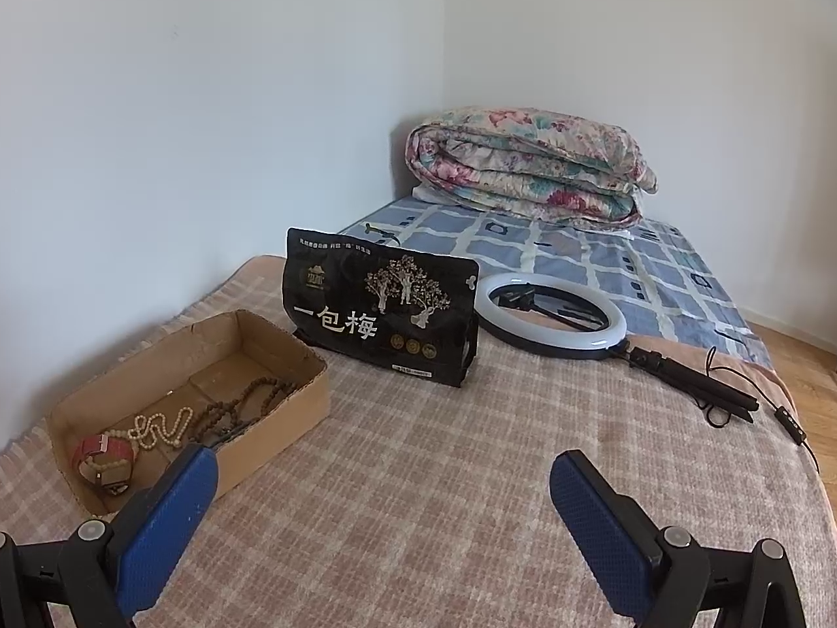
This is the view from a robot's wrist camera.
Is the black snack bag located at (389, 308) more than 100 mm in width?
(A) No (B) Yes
B
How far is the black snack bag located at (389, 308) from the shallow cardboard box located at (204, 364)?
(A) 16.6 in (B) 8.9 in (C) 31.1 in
B
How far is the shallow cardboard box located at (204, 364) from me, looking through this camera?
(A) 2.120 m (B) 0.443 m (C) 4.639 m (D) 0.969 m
B
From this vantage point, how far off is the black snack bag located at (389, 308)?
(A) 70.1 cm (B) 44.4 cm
B
